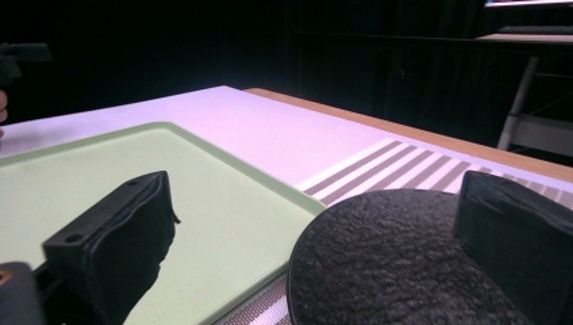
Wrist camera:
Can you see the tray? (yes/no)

yes

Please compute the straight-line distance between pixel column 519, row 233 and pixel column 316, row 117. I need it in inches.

18.3 in

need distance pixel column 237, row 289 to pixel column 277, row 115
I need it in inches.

14.7 in

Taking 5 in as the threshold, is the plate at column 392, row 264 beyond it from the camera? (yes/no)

yes

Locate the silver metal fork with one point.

There isn't a silver metal fork in this view.

